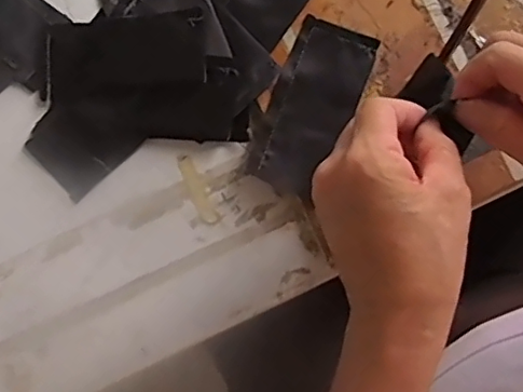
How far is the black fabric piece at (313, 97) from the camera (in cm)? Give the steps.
Opposite edges: (350, 30), (267, 185)
True size ~ 11.7 cm
Apparent size = sqrt((350 - 267)**2 + (185 - 30)**2) = 176 px
Focal length ~ 610 px
Distance = focal length * true size / apparent size = 610 * 11.7 / 176 = 40.6 cm
